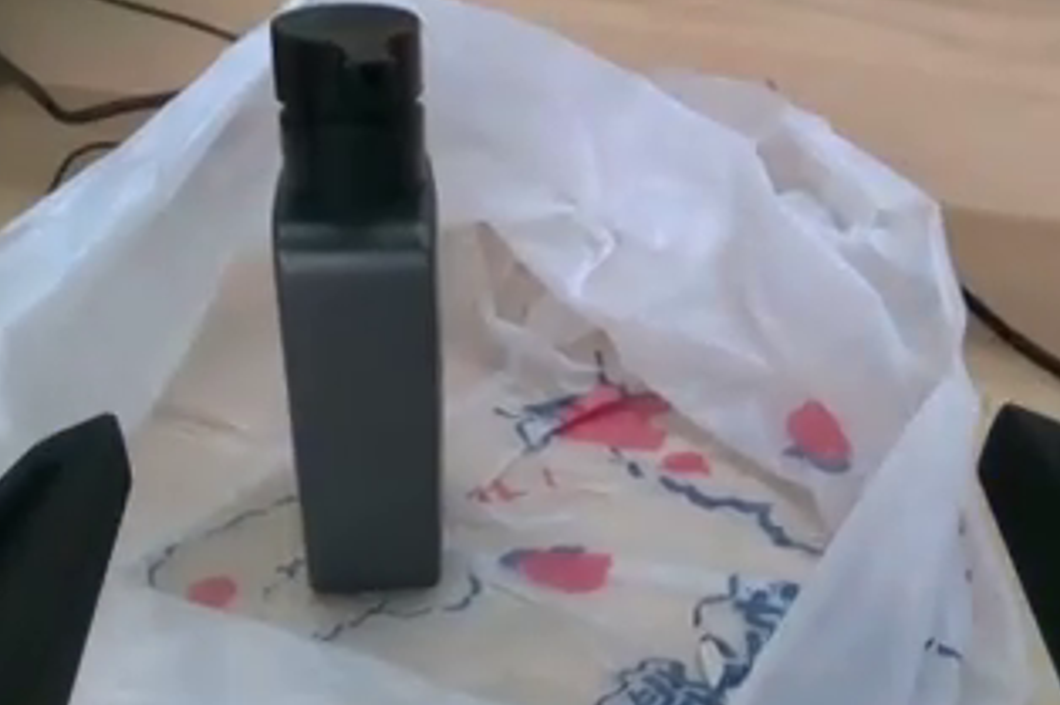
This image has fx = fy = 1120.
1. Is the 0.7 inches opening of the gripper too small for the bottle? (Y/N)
Y.
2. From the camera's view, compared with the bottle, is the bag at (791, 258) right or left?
Right.
